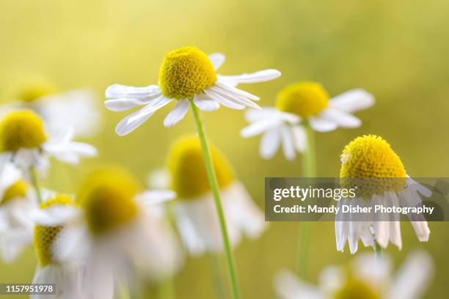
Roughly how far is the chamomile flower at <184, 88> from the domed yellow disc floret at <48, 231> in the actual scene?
roughly 2.4 cm
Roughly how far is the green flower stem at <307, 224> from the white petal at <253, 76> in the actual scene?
roughly 2.1 cm
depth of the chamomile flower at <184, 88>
roughly 10.9 cm
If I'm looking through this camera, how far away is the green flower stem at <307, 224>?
roughly 11.5 cm
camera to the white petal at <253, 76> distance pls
roughly 11.2 cm
